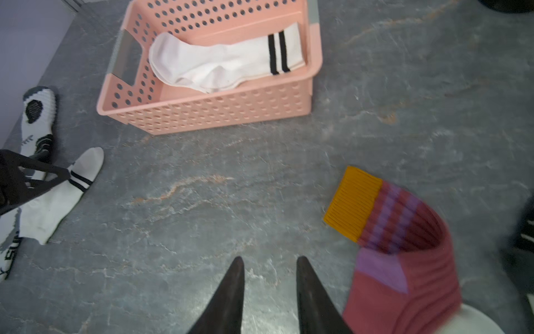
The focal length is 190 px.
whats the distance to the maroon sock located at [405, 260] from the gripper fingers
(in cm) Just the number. 14.3
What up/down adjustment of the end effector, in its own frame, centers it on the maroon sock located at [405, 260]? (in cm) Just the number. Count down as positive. 5.9
